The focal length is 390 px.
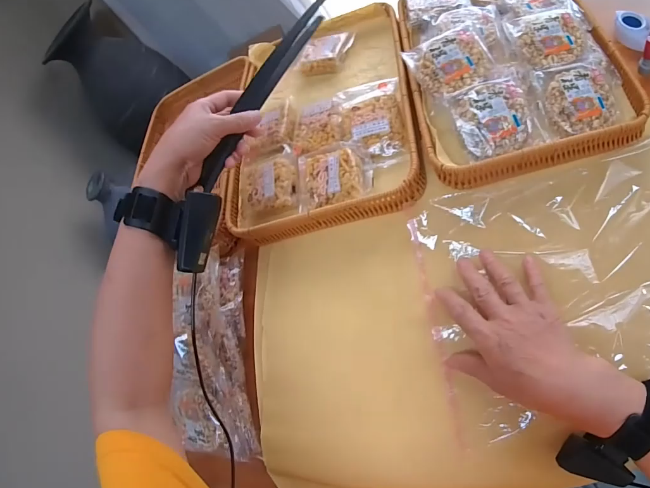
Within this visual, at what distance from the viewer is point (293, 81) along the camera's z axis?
552 mm

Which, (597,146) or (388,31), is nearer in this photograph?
(597,146)

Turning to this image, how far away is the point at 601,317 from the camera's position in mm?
270

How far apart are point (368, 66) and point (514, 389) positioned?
1.459 feet

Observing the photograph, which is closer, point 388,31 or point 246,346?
point 246,346

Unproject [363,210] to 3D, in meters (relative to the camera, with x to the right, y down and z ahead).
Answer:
(0.040, -0.035, 0.402)

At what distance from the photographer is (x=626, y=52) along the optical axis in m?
0.335

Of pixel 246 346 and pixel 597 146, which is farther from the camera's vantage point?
pixel 246 346

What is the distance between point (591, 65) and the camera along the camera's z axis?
0.303 m

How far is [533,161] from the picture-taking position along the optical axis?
1.095ft

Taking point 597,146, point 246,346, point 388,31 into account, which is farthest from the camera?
point 388,31

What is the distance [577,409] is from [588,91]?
30.7 cm

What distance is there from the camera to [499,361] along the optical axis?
26.7 centimetres

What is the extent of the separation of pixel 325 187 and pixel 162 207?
7.21 inches

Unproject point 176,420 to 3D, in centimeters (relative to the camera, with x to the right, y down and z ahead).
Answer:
(-18.5, 20.3, 40.1)

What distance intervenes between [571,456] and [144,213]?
39.7 cm

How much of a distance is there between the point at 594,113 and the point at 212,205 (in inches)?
15.01

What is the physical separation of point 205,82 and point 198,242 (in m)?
0.439

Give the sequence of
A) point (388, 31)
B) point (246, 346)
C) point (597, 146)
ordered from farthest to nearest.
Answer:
point (388, 31)
point (246, 346)
point (597, 146)

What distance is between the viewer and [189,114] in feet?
1.146

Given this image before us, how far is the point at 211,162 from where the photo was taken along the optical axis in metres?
0.387

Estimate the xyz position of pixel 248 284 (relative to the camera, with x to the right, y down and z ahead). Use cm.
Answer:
(-9.5, 5.0, 47.4)

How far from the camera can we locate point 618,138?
0.954 ft
